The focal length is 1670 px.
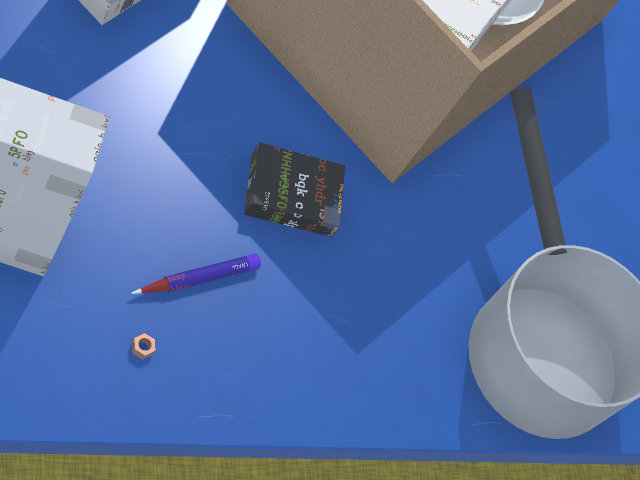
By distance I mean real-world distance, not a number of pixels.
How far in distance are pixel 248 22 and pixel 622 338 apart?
0.506m

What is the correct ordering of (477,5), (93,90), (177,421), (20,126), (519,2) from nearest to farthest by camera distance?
(20,126), (177,421), (93,90), (477,5), (519,2)

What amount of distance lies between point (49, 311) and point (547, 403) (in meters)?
0.476

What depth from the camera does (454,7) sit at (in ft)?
5.756

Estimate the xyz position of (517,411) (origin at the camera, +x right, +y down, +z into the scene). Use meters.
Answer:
(0.192, 0.167, 1.627)

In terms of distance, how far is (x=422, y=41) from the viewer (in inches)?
62.17

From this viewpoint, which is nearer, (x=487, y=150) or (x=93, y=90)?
(x=93, y=90)

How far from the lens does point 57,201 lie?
56.15 inches

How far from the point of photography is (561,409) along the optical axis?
1591mm

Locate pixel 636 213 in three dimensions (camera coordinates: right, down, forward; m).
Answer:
(0.345, -0.029, 1.823)

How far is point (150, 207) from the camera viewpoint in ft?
5.307

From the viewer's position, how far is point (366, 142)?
1.721 meters

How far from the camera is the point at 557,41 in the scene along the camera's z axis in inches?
70.27

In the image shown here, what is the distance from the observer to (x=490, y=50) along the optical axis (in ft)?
6.075

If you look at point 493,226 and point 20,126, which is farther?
point 493,226

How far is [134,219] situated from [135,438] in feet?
0.730

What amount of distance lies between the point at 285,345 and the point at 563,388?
29.4 centimetres
